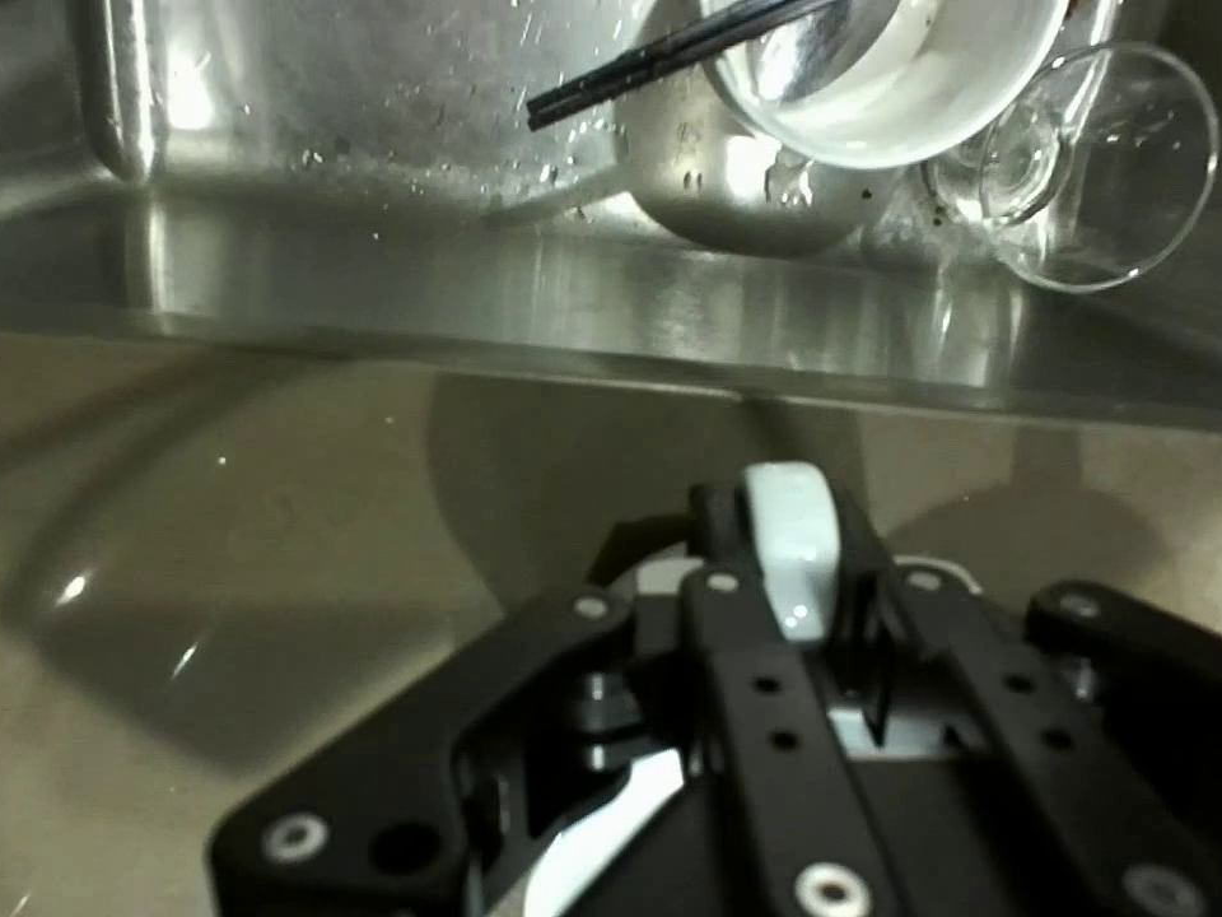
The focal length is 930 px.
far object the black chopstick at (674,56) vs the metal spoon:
The metal spoon.
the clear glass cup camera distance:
0.343 meters.
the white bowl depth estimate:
0.319 meters.
